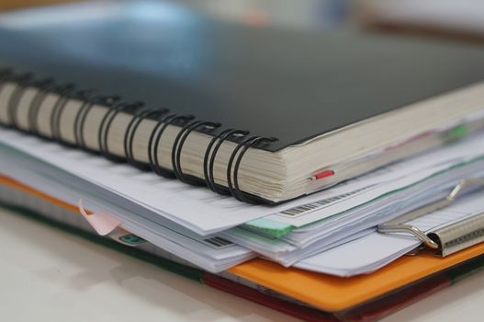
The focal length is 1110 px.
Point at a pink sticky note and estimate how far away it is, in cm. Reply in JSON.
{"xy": [100, 221], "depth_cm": 38.7}
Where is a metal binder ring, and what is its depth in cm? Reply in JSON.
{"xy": [240, 156], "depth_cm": 37.2}
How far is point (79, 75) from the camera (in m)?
0.467
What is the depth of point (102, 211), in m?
0.391
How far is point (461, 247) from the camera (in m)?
0.371
